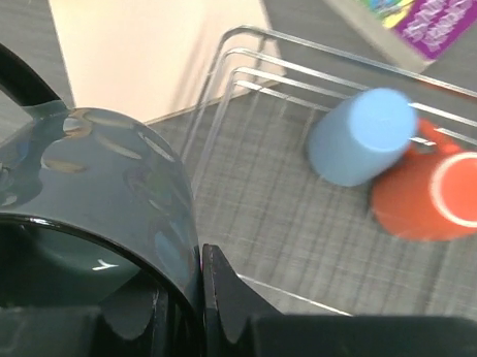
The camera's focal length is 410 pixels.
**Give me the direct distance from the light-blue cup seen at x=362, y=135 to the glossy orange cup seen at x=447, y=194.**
8 centimetres.

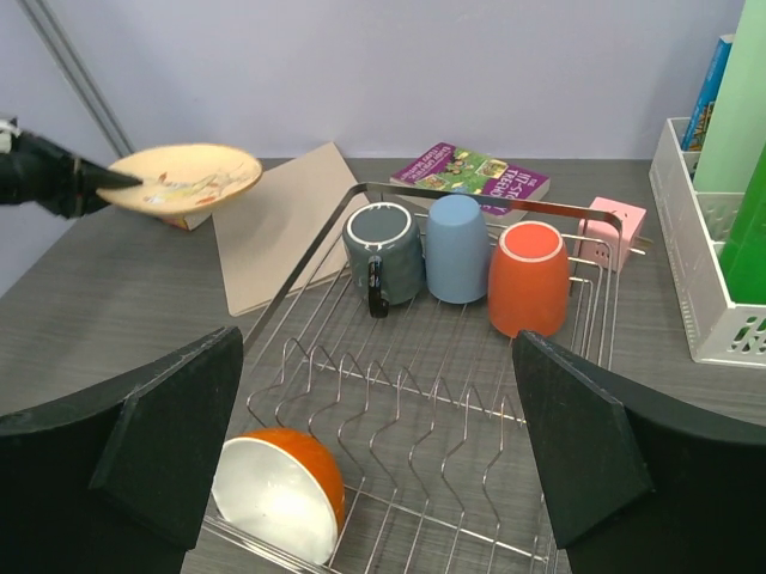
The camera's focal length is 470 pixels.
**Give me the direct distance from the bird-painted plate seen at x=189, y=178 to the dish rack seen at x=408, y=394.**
42 centimetres.

